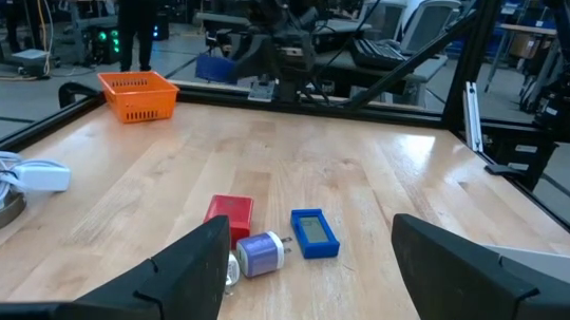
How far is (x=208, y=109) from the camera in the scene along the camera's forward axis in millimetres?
719

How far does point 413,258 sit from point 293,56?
1.440 feet

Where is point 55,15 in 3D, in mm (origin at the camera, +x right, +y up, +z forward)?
(-2681, 1689, 3925)

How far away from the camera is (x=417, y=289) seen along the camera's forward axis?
0.090 metres

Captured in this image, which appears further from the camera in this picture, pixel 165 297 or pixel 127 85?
pixel 127 85

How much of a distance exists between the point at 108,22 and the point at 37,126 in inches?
172.75

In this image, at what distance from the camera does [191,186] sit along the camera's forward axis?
434 mm

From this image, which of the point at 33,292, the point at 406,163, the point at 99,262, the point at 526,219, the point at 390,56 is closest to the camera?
the point at 33,292

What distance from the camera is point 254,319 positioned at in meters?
0.265

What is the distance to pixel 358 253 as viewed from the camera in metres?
0.350

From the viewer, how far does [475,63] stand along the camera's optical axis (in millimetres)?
700

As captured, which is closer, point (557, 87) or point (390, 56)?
point (557, 87)

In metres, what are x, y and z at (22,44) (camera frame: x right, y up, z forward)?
(-2.991, 1.312, 3.817)

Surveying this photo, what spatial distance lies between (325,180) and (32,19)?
4.572 metres

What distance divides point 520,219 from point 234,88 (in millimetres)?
615

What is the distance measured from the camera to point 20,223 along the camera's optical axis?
0.334 metres

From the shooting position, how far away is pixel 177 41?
16.065 feet

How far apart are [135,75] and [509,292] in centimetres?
75.6

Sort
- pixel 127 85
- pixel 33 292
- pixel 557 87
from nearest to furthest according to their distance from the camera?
1. pixel 33 292
2. pixel 127 85
3. pixel 557 87

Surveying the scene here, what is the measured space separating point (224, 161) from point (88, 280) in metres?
0.262

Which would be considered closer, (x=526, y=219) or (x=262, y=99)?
(x=526, y=219)

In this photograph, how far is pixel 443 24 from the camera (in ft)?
5.626

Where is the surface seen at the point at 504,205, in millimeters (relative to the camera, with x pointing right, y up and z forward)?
(303, -63, 475)
